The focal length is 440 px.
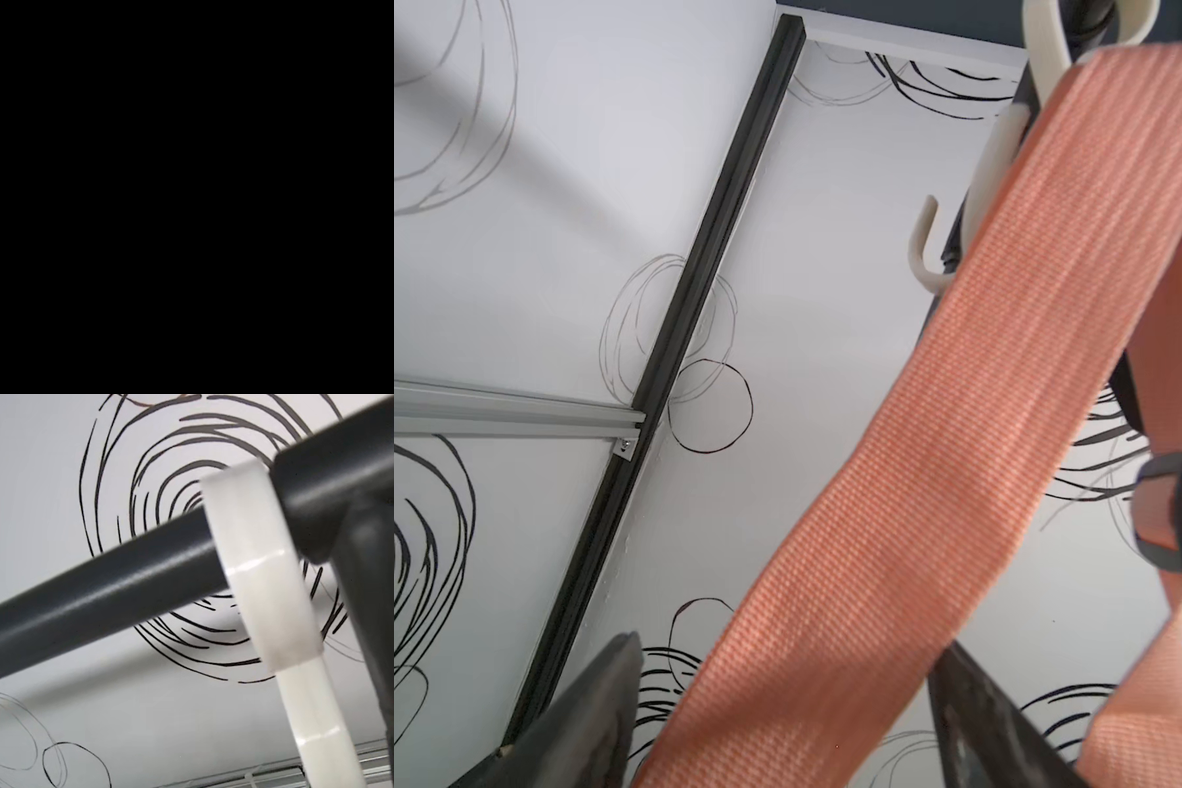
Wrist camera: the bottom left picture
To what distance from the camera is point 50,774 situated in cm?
73.7

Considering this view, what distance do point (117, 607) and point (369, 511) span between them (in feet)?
0.220

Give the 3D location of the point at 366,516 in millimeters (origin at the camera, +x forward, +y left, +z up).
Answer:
(79, -32, 13)

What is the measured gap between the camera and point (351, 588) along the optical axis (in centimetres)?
8.5

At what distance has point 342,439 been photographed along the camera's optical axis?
0.080 metres

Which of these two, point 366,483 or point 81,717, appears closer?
point 366,483

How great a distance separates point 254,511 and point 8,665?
92 millimetres

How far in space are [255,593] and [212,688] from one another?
459 millimetres

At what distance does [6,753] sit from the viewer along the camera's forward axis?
76.2 centimetres

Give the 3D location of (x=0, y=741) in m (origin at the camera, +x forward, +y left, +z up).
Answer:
(0.758, 0.287, -0.220)

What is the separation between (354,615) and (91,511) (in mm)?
474

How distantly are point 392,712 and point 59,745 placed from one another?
684mm

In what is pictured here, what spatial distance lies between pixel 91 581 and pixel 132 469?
39.0 centimetres

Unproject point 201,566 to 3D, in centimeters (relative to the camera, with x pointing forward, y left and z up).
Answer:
(10.4, -0.2, 0.5)

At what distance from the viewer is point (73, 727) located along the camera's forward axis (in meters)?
0.673

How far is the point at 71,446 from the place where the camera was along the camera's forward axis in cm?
51.8

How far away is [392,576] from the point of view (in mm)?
79

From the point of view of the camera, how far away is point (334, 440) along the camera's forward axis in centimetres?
8.1

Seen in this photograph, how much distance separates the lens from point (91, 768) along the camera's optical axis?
0.687 metres

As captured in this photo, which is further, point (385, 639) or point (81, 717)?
point (81, 717)
